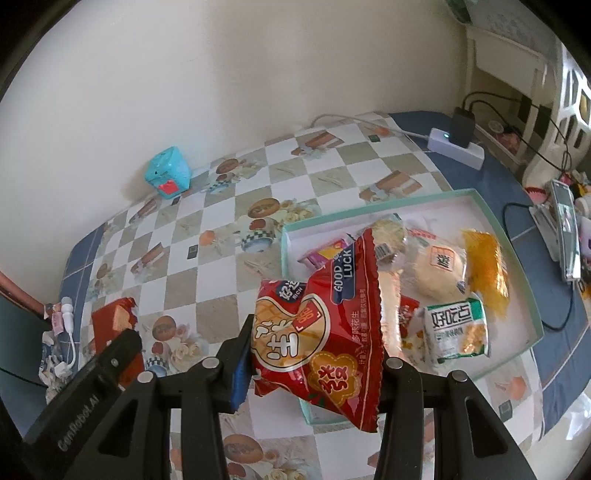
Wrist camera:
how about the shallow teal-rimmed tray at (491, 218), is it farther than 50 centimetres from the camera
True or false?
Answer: false
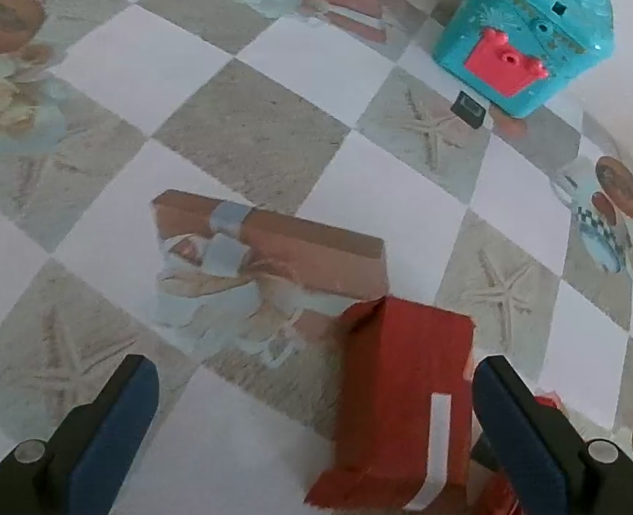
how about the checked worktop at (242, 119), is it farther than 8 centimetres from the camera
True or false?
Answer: true
